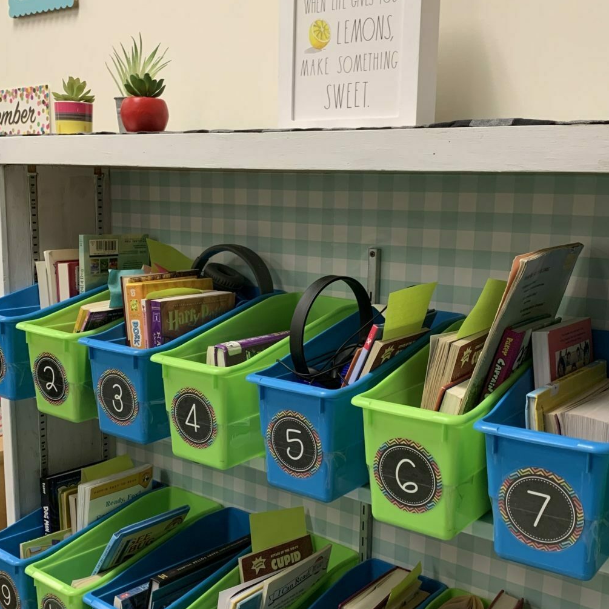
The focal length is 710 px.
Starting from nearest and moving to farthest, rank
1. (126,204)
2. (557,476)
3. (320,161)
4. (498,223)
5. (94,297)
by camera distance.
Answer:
1. (557,476)
2. (320,161)
3. (498,223)
4. (94,297)
5. (126,204)

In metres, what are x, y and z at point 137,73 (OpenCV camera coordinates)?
(-0.33, -0.46, 1.43)

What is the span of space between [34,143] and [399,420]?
3.11ft

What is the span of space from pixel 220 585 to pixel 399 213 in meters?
0.77

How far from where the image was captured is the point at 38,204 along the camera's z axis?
1.59m

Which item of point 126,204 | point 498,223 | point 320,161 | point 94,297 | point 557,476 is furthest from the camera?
point 126,204

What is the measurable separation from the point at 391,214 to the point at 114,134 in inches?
20.7

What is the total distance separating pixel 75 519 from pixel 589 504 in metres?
1.19

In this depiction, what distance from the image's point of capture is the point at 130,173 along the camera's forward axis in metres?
1.73

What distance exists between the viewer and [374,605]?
1.16 m

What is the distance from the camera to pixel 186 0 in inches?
63.9

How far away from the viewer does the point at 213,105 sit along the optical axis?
63.4 inches

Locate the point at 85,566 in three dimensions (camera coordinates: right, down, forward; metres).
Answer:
(-0.47, 0.56, 1.51)

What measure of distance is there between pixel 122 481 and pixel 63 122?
2.65ft

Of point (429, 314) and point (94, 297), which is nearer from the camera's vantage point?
point (429, 314)

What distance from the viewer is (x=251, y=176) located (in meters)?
1.53

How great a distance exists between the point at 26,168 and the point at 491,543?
1.22m

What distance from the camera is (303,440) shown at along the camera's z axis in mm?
1016

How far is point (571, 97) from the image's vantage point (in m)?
1.13

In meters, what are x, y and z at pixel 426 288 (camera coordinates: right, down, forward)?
(0.18, -0.02, 1.06)

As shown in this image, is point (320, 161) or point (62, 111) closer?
point (320, 161)

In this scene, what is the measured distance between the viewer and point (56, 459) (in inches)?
66.8

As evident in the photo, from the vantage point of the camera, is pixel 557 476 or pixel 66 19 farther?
pixel 66 19
